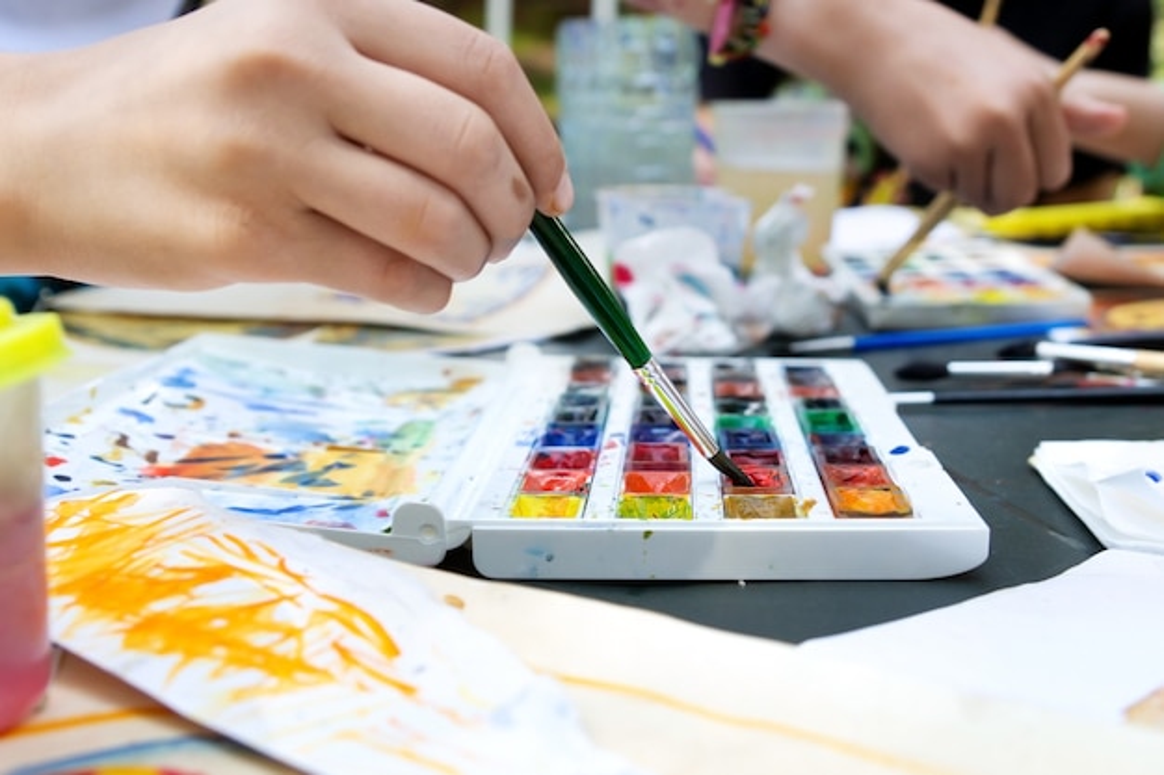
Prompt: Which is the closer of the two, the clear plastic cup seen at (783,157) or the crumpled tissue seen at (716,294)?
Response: The crumpled tissue

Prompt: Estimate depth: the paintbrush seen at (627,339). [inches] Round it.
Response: 18 inches

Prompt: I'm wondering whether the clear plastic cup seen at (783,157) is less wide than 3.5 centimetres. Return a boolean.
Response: False

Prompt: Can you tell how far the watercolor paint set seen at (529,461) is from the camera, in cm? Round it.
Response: 48 centimetres

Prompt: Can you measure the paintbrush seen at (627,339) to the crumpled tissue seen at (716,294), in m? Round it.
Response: 0.18 metres

